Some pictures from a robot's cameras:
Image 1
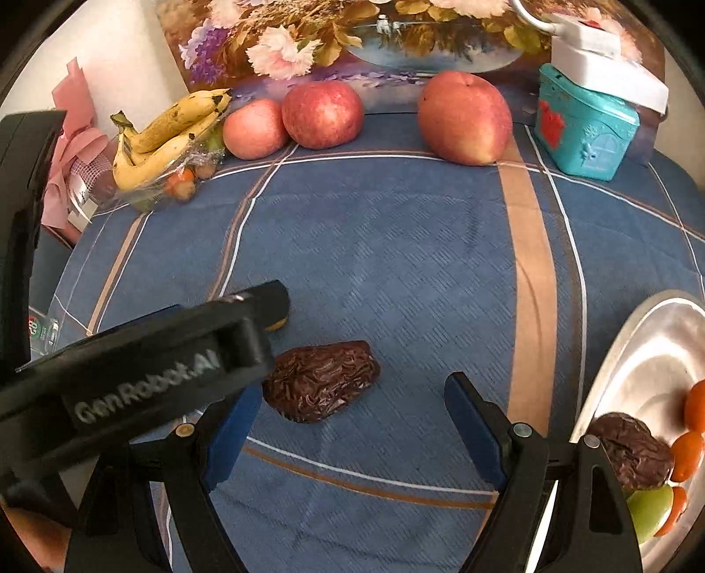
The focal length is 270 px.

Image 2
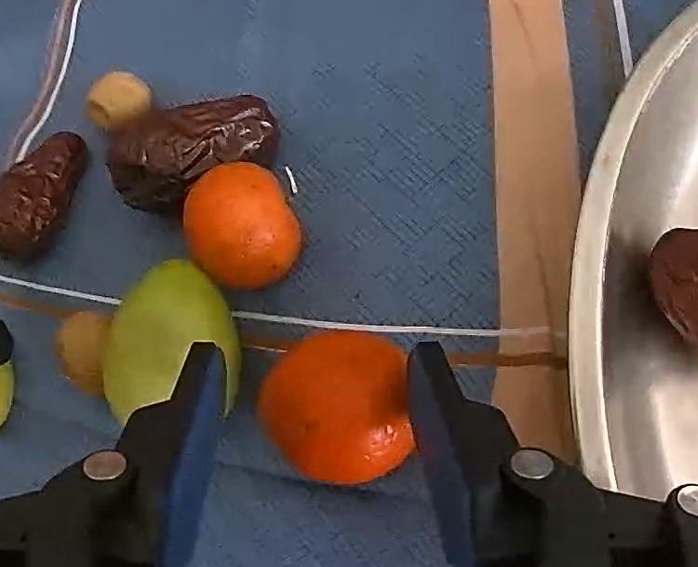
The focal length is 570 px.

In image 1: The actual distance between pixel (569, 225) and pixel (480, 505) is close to 170 mm.
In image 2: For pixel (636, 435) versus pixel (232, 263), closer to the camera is pixel (636, 435).
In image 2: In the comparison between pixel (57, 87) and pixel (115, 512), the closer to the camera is pixel (115, 512).
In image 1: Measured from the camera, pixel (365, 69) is 189 mm away.
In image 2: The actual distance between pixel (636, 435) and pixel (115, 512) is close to 112 mm.
